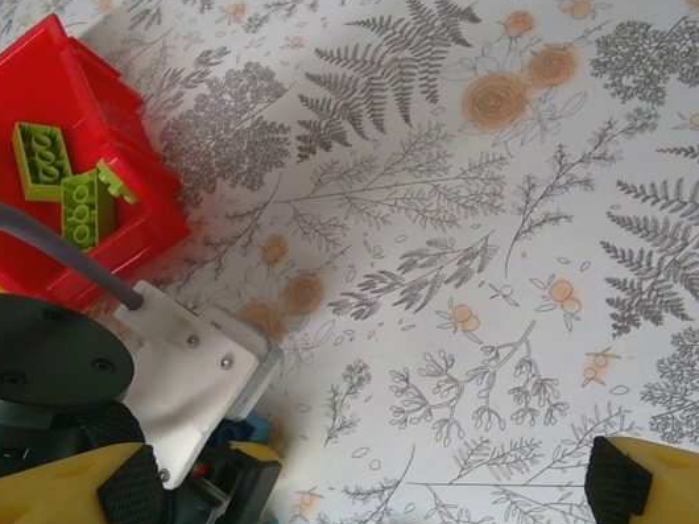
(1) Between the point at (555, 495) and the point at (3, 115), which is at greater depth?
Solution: the point at (3, 115)
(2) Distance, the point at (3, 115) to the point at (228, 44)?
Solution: 181 mm
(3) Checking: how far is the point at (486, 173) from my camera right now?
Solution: 321 mm
